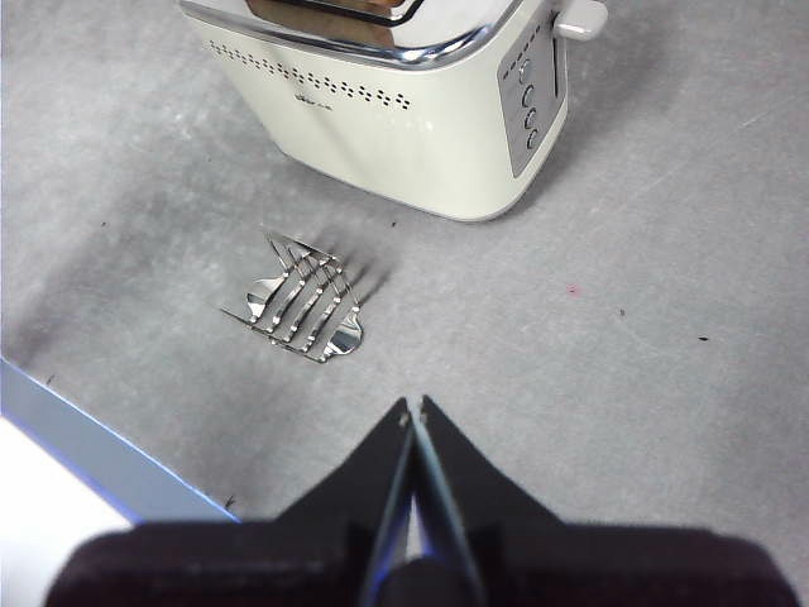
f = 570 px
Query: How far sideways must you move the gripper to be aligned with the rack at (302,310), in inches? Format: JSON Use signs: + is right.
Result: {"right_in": -3.6}
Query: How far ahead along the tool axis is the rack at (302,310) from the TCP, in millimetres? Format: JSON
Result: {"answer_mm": 324}
